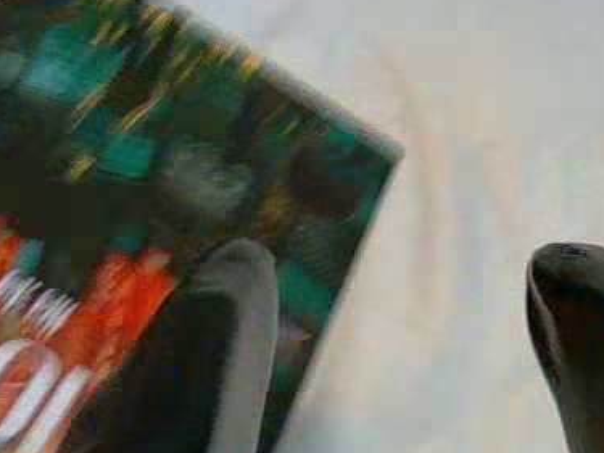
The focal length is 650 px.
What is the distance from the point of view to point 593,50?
0.38 meters

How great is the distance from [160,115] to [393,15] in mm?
143

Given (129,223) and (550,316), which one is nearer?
(550,316)

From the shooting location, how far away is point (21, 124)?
0.22 m

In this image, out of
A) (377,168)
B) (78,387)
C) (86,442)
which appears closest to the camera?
(86,442)

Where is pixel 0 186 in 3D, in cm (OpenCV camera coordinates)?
(-9.2, -1.3, 21.1)

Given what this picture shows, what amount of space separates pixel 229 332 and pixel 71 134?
17.4 centimetres

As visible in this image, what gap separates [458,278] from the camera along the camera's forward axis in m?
0.26

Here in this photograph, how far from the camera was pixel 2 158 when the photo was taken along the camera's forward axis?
0.21 metres

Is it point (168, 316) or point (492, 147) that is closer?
point (168, 316)

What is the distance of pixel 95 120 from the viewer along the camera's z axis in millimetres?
232

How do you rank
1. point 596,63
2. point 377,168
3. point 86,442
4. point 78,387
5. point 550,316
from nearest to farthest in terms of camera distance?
point 86,442 < point 550,316 < point 78,387 < point 377,168 < point 596,63

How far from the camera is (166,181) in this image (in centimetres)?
23.2

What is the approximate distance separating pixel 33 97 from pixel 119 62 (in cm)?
3.5

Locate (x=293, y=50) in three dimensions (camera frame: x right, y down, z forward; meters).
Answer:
(-0.003, -0.076, 0.287)

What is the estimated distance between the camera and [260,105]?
0.861 feet

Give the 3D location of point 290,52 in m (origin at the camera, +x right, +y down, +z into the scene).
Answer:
(-0.005, -0.075, 0.285)

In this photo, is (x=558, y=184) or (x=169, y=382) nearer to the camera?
(x=169, y=382)

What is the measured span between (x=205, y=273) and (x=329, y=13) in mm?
247

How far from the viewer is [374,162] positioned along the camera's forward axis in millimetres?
274

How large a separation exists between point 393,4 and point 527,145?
9.8 centimetres

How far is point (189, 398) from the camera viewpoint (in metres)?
0.06
